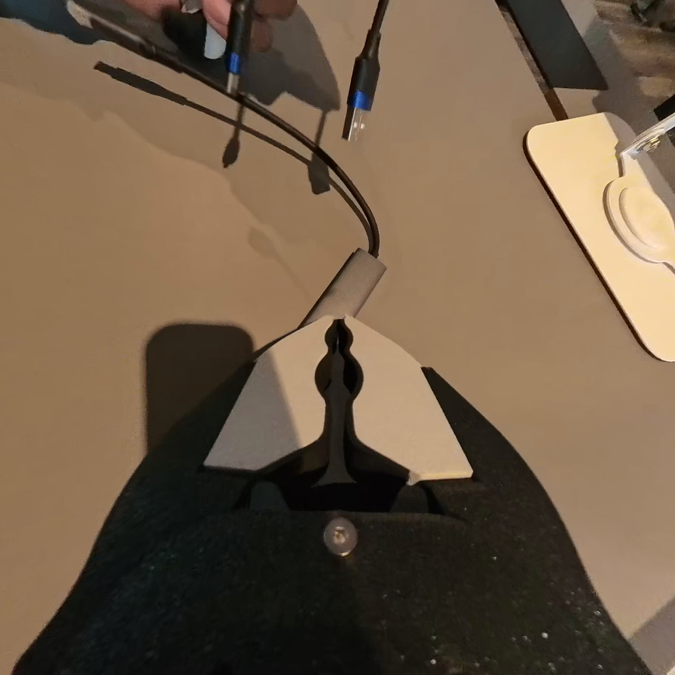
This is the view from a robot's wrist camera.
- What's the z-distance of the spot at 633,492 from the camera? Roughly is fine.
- 19 centimeters
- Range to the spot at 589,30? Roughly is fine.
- 33 centimeters
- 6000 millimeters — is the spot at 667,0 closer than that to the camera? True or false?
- true
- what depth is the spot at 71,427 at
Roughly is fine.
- 12 centimeters
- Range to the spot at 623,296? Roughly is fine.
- 23 centimeters
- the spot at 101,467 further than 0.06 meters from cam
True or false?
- true
